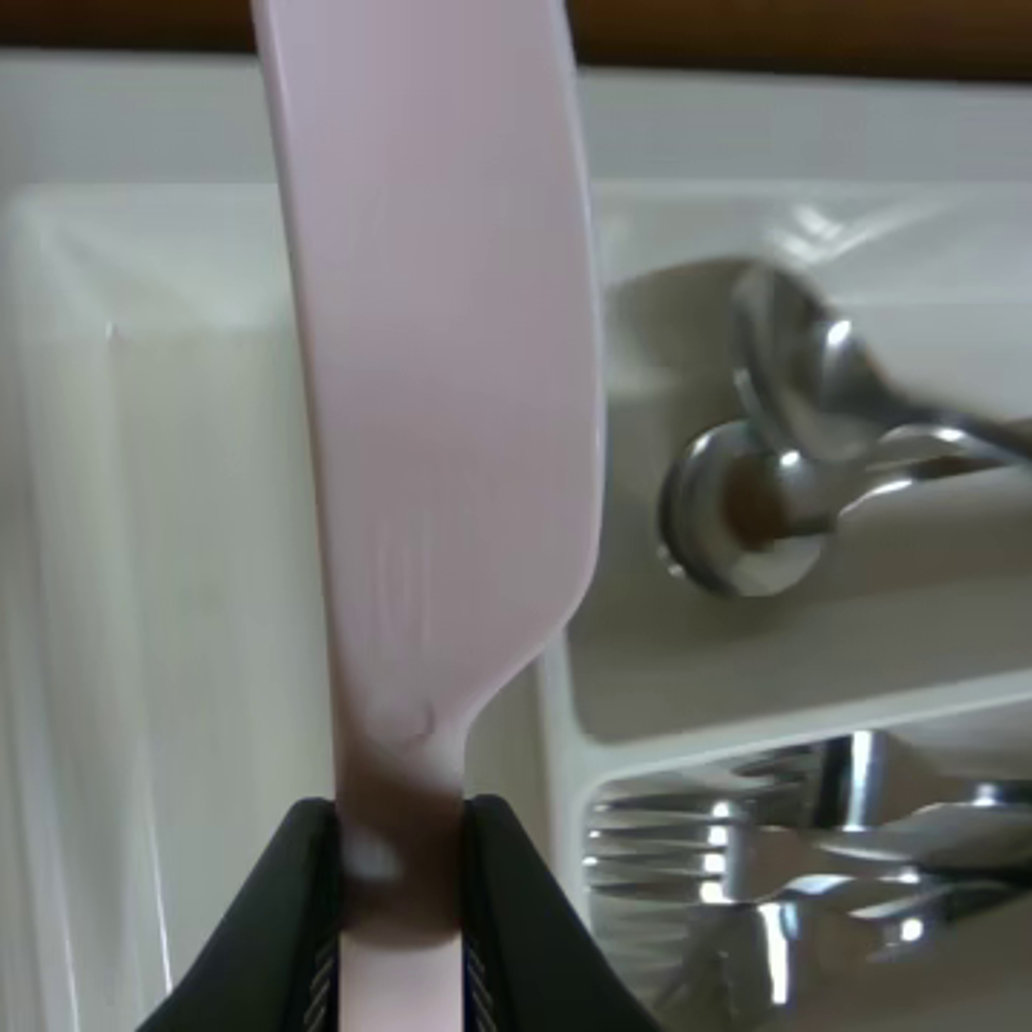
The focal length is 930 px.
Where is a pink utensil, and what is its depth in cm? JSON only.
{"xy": [417, 84], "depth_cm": 8.1}
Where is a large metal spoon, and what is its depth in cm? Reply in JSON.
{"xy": [824, 402], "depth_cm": 21.3}
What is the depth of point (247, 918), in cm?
6.8
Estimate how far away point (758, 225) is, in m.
0.183
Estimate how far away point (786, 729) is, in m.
0.171
